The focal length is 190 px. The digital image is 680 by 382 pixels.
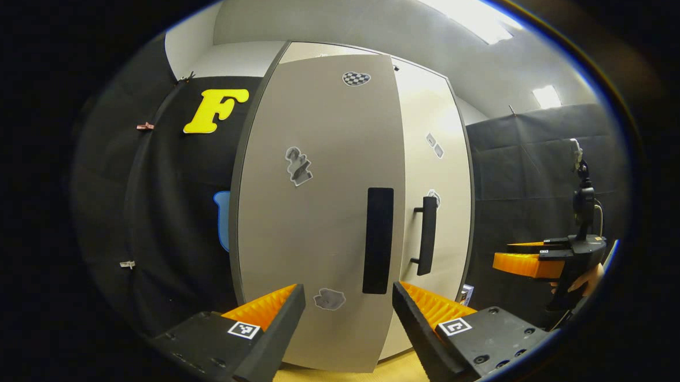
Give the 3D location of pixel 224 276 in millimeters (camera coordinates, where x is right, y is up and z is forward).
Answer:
(-534, -433, 637)

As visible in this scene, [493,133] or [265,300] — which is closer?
[265,300]

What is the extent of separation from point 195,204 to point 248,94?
0.666m

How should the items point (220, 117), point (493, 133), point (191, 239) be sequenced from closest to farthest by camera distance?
point (191, 239) → point (220, 117) → point (493, 133)

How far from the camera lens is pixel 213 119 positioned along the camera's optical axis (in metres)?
0.679

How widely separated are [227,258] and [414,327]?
83.5cm

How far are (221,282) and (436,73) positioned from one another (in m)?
1.291

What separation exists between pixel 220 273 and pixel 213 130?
0.750 m

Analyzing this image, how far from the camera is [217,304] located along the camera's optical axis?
0.584 metres

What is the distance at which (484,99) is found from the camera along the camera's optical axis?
1495 millimetres

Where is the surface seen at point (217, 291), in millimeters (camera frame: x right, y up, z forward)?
(-585, -526, 605)

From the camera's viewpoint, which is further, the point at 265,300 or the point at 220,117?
the point at 220,117

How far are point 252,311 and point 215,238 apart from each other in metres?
0.758

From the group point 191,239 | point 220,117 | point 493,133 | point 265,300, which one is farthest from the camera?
point 493,133

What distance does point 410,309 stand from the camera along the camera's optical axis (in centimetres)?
9.1

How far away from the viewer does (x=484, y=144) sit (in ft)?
3.037

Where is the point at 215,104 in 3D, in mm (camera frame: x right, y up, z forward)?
(-631, 508, 682)

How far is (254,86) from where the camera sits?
2.542 ft

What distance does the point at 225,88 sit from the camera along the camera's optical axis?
0.704 metres

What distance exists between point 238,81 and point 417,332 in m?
1.201

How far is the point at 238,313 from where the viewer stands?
80mm

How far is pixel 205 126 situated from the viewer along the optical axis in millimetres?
659
